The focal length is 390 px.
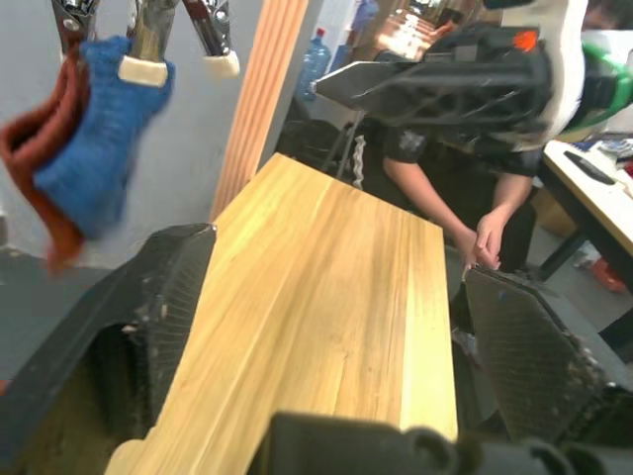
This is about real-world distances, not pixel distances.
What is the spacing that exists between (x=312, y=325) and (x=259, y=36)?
11.99 inches

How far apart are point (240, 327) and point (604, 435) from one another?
1.103ft

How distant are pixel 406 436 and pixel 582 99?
199 millimetres

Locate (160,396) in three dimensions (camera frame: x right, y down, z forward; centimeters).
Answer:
(-2.8, 2.9, 7.1)

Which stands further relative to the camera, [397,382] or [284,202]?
[284,202]

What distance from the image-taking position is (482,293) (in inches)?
3.90

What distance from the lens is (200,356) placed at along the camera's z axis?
0.335 metres

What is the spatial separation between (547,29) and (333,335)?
302 millimetres

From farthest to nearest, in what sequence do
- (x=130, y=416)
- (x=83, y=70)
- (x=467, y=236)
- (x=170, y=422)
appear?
(x=467, y=236) > (x=170, y=422) > (x=83, y=70) > (x=130, y=416)

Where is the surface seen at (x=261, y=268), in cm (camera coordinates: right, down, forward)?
(-6.1, 3.5, 44.9)

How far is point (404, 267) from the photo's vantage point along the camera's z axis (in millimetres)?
506

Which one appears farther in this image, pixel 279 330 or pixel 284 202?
pixel 284 202

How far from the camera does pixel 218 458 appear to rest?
0.270 metres

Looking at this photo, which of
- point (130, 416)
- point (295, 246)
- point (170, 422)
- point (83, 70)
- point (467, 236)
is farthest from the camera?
point (467, 236)

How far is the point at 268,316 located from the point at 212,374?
0.085 meters

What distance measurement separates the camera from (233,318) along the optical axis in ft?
1.244

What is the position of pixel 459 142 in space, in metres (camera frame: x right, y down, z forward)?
(0.068, -0.045, 0.182)

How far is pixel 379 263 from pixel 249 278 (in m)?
0.173

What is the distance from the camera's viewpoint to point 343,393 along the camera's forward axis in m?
0.333

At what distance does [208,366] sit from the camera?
329 mm

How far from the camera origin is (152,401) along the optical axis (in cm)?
6.8

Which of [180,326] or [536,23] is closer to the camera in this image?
[180,326]

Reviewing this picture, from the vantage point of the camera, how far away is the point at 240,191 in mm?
528
